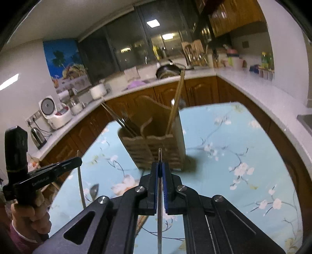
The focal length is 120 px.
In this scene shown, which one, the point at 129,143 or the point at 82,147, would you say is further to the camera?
the point at 82,147

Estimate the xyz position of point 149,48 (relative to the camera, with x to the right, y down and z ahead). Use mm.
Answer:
(-140, -1341, 1550)

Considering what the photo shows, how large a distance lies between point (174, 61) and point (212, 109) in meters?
1.267

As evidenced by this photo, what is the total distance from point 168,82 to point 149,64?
2.189ft

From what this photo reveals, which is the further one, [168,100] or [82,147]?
[168,100]

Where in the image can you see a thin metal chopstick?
[160,205]

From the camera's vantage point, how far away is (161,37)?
1.413m

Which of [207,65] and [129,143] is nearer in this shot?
[129,143]

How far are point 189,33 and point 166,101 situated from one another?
1.198 meters

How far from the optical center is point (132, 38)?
4.826ft

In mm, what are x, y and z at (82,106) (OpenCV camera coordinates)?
(-1019, -370, 1342)

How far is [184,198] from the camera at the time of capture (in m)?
0.068

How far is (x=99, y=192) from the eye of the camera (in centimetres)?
30.6

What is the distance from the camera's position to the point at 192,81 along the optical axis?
1.135 meters

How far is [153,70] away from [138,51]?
0.464 meters

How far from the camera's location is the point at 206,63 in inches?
51.09

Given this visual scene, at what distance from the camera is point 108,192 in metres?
0.302

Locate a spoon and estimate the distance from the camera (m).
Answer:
(94, 189), 0.315 m

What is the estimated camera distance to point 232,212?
0.154ft

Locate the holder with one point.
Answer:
[156,148]
